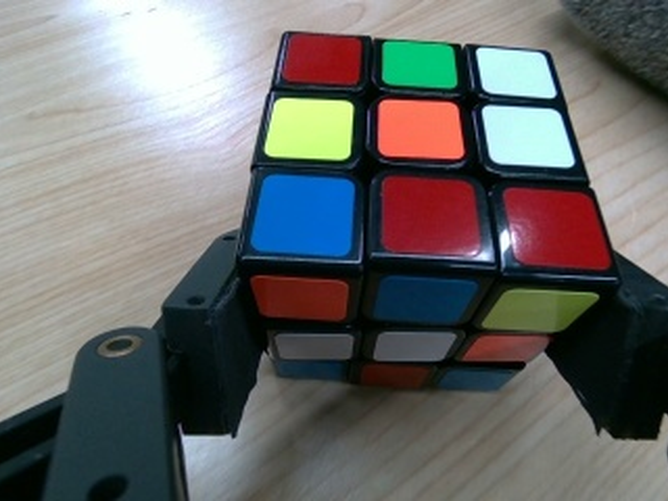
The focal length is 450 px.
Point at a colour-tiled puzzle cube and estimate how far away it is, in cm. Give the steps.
Location: (426, 255)
Endpoints: (249, 201), (604, 229)
Size in the image = sqrt((604 - 249)**2 + (229 - 201)**2) = 356 px
True size ~ 5.4 cm
Distance = focal length * true size / size in the image = 450 * 5.4 / 356 = 6.8 cm
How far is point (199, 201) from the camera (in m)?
0.140
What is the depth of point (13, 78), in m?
0.168
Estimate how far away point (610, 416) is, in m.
0.069
